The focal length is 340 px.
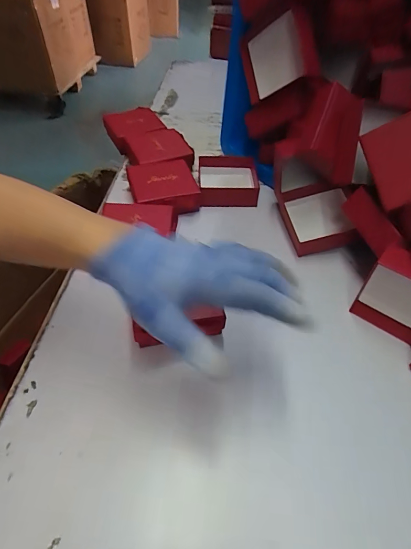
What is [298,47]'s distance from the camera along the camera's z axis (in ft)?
1.636

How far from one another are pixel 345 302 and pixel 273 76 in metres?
0.412

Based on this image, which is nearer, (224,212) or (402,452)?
(402,452)

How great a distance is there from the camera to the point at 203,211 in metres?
0.504

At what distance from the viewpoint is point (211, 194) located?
19.42 inches

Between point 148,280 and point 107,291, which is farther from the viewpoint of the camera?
point 107,291

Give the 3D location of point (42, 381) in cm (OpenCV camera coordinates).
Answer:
(-15.6, 10.2, 32.6)

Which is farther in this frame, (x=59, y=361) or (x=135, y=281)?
(x=59, y=361)

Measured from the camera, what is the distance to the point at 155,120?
64.5 cm

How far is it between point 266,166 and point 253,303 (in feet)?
1.252

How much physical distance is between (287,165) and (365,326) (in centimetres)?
21.8

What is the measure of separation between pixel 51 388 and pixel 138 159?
0.366m

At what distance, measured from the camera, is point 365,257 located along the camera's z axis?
422mm

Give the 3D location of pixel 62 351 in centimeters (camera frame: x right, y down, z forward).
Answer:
(-14.5, 7.8, 34.6)

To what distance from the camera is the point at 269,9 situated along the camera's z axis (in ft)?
1.318

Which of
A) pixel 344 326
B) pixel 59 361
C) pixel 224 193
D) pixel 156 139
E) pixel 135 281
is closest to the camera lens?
pixel 135 281

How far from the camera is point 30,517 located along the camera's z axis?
0.266 metres

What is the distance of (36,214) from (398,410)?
1.169 ft

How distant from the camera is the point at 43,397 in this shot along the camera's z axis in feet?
1.039

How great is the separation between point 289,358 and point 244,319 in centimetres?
6.1

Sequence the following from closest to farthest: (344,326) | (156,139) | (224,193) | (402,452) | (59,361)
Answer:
(402,452) < (59,361) < (344,326) < (224,193) < (156,139)

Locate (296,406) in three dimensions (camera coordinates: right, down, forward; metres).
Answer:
(0.087, 0.125, 0.324)

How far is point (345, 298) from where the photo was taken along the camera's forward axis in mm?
389
